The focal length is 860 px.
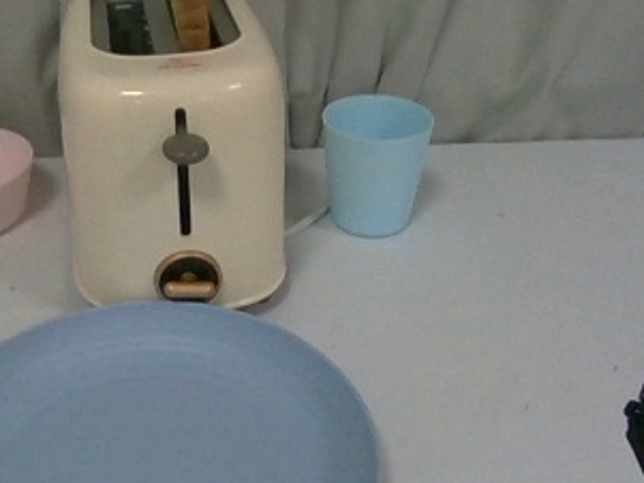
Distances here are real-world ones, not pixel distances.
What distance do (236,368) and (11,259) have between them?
20.3 cm

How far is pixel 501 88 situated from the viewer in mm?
731

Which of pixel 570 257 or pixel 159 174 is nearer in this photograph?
pixel 159 174

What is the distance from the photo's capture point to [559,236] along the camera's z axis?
652 mm

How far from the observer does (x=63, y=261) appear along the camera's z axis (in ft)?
1.91

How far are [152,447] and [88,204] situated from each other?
0.473 feet

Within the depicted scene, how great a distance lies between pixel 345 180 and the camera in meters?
0.61

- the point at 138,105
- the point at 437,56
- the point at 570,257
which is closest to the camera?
the point at 138,105

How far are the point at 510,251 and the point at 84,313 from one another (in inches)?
12.07

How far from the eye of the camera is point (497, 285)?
1.951 feet

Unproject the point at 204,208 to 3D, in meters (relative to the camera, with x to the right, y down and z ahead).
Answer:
(-0.068, -0.019, 0.484)

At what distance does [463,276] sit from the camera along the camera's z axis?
0.60 meters

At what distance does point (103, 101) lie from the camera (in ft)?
1.47

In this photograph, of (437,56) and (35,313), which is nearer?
(35,313)

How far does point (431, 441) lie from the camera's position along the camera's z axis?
46.7 cm

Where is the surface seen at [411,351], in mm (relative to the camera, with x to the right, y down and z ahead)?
(52, 66, 530)

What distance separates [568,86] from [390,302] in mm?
291

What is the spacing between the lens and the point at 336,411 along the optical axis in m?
0.45

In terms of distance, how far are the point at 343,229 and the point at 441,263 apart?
2.98 inches

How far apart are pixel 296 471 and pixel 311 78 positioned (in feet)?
1.19

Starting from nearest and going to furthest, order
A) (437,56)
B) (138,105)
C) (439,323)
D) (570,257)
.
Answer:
(138,105)
(439,323)
(570,257)
(437,56)

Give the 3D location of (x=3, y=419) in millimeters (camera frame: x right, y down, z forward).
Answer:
(-170, 96, 438)

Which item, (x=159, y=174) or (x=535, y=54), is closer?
(x=159, y=174)
